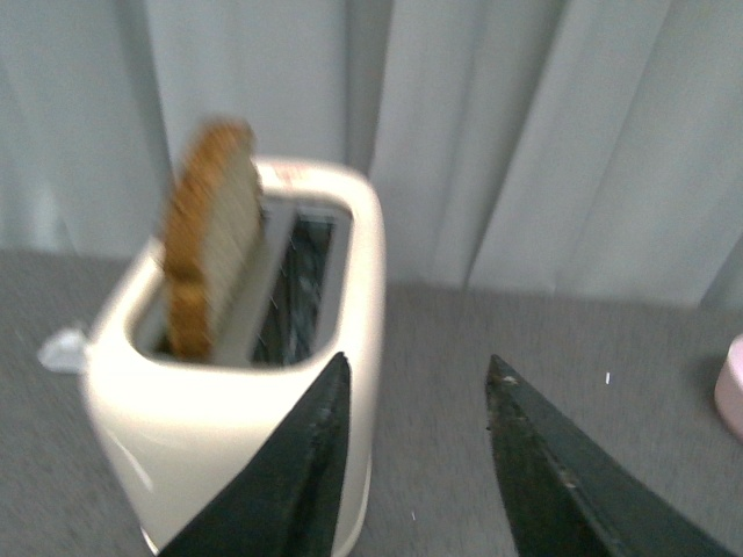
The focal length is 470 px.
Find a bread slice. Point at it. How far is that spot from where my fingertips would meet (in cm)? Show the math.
Where the fingertips would meet: pixel (411, 383), depth ~ 10.2 cm
Bread slice: pixel (209, 232), depth ~ 16.8 cm
Ahead = object depth - fingertip depth = 16.8 - 10.2 = 6.6 cm
Right of the fingertips ~ -6.8 cm
Down from the fingertips ~ -4.1 cm
Distance = sqrt(ahead**2 + right**2 + down**2) = sqrt(6.6**2 + (-6.8)**2 + (-4.1)**2) = 10.3 cm
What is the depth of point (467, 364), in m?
0.426
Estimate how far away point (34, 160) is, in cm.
44.5
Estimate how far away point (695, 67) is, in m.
0.358
